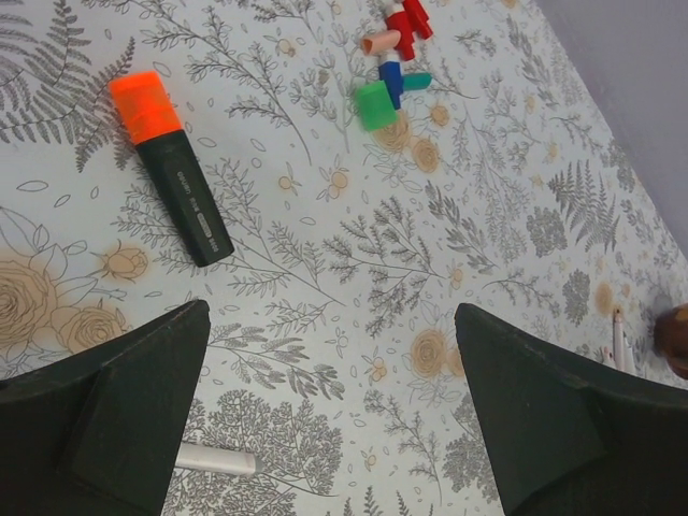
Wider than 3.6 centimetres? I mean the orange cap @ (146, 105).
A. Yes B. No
B. No
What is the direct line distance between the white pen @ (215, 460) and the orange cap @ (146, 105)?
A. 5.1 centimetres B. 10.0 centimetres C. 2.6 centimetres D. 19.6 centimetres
D. 19.6 centimetres
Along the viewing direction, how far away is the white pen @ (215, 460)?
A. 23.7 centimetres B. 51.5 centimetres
A. 23.7 centimetres
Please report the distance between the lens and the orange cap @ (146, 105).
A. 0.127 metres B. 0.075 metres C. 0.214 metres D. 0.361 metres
C. 0.214 metres
